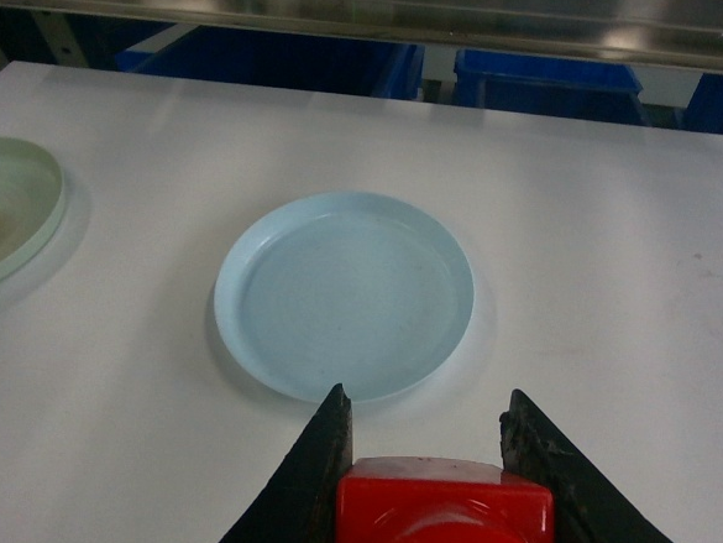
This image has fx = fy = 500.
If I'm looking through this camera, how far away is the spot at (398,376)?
I'd estimate 323 millimetres.
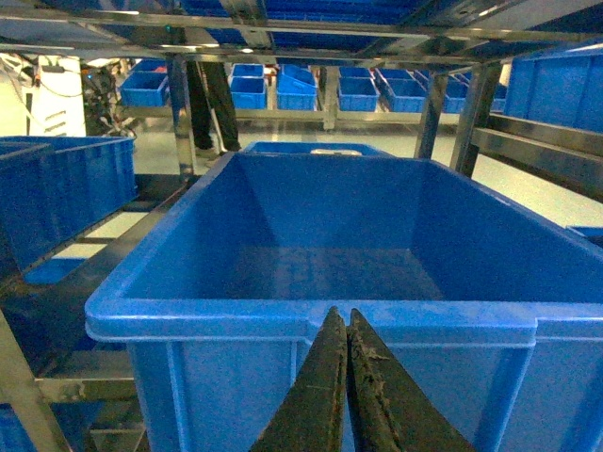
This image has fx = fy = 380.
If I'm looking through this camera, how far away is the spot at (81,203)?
I'd estimate 759 millimetres.
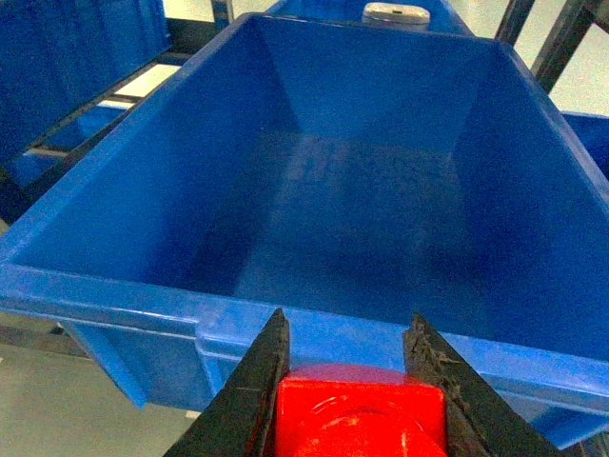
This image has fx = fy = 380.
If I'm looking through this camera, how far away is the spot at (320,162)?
I'd estimate 574 millimetres.
